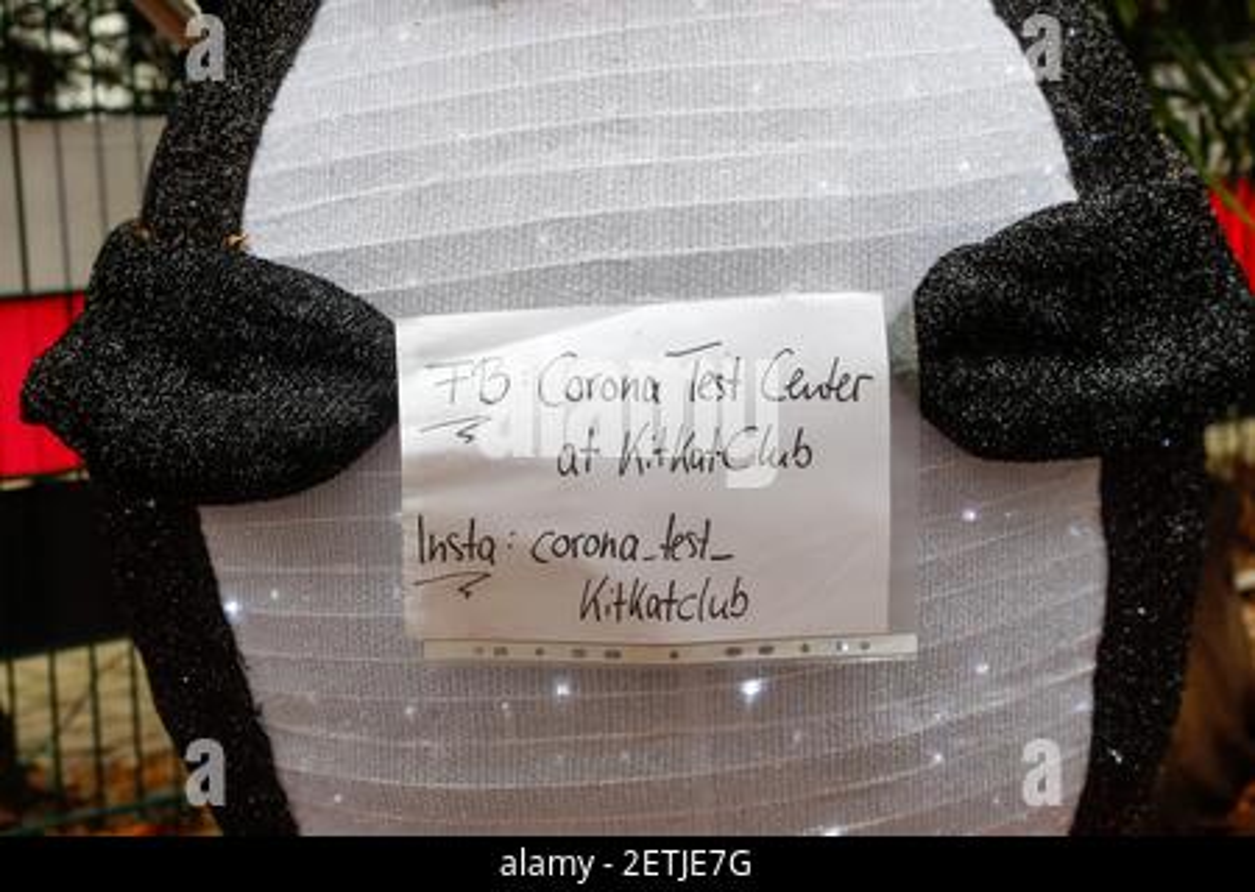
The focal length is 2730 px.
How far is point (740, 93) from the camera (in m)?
1.682
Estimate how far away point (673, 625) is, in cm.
165.1
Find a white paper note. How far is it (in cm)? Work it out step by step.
Pixel: (648, 483)
Endpoints: (402, 483), (888, 478)
Apparent span = sqrt((888 - 402)^2 + (483 - 478)^2) = 486 px
Real span ≈ 29.2 cm
Depth = focal length * real span / apparent span = 2730 * 29.2 / 486 = 164.0 cm
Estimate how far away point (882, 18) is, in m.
1.721
